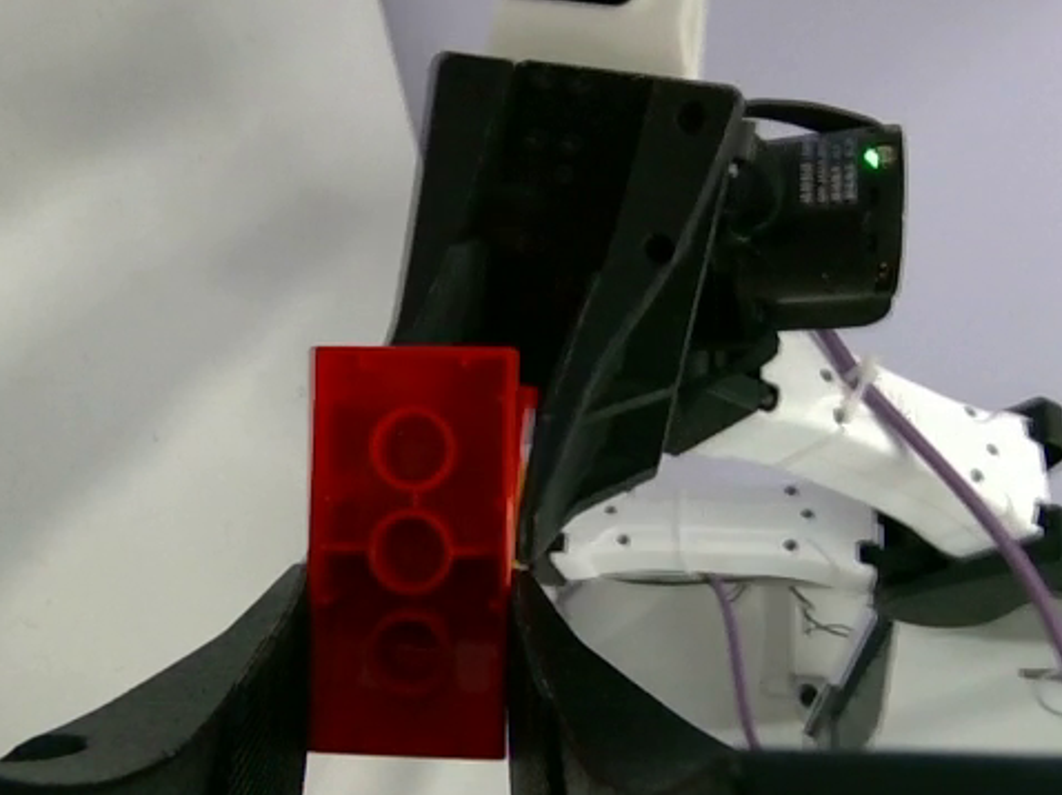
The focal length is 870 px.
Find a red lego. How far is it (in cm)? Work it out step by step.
Position in the image: (409, 549)
Endpoints: (414, 755), (421, 346)
Size in the image = √((421 − 414)² + (755 − 346)²) = 409 px
Real size ≈ 6.2 cm
Distance = focal length × real size / size in the image = 870 × 6.2 / 409 = 13.2 cm
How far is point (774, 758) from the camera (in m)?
0.035
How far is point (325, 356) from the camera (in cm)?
13.3
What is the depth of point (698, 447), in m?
0.401
